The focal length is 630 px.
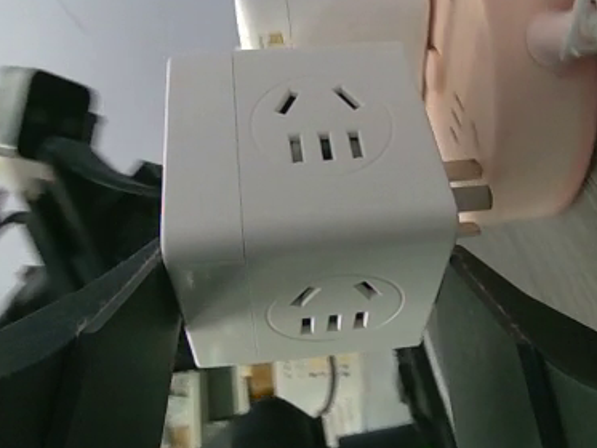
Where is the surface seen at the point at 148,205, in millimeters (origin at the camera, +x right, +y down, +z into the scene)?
(-61, -8, 257)

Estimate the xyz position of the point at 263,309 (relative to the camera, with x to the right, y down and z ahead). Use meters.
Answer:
(-0.007, 0.018, 0.134)

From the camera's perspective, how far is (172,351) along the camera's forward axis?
0.407 feet

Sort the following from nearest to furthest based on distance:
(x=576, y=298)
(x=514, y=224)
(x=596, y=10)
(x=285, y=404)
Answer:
(x=596, y=10)
(x=576, y=298)
(x=514, y=224)
(x=285, y=404)

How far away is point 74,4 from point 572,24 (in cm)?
41.5

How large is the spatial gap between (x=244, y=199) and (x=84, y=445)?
5.3cm

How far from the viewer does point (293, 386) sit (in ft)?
2.425

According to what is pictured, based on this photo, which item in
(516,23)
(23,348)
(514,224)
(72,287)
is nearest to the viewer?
(23,348)

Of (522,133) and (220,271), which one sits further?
(522,133)

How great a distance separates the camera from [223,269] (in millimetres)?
119

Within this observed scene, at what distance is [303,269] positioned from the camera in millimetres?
123

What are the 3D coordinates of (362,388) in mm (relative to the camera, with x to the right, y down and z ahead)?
(76, 191, 746)

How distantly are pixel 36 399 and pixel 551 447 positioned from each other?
2.17 inches

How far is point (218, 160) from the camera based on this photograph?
0.412 ft

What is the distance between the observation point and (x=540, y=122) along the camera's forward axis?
0.490 feet

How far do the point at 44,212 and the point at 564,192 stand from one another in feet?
0.663

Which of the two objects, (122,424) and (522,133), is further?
(522,133)

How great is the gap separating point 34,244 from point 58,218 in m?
0.014

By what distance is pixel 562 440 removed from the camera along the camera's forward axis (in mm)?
64

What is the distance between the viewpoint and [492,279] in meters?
0.112

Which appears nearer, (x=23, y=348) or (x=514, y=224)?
(x=23, y=348)

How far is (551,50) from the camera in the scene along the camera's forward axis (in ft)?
0.450

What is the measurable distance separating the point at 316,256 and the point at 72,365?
0.052 metres
